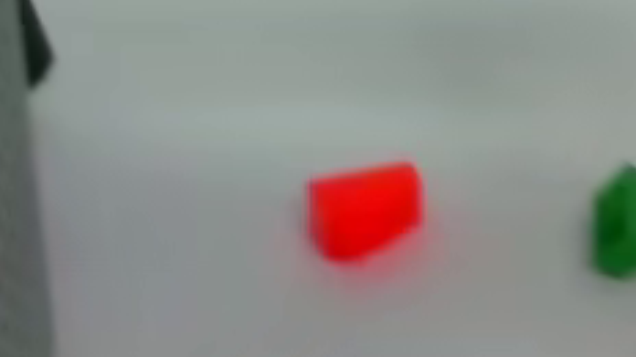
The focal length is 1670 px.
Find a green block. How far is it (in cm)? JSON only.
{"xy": [626, 210], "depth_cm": 44.0}
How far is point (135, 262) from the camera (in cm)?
46.1
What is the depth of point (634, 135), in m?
0.494
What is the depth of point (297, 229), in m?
0.468
